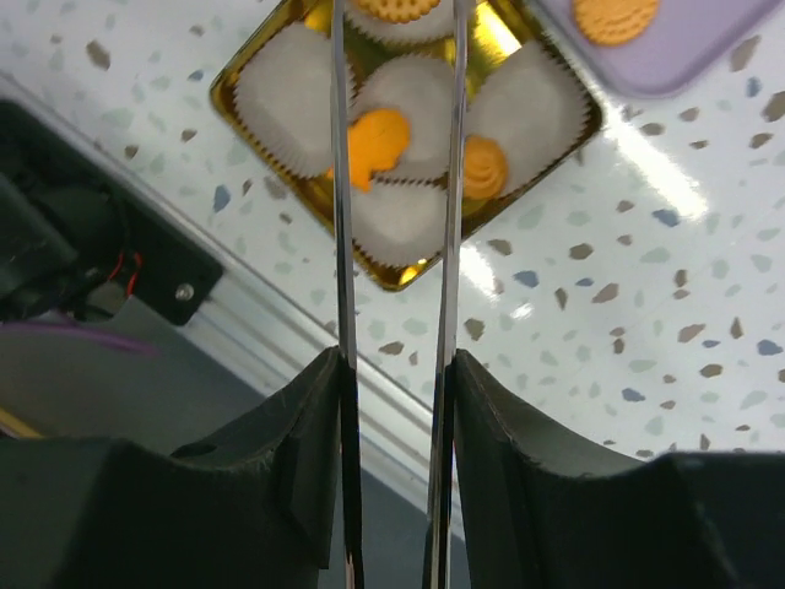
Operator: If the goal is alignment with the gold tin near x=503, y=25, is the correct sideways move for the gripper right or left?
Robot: right
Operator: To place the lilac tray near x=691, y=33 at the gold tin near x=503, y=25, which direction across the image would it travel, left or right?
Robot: left
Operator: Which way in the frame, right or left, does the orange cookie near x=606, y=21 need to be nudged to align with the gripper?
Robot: left
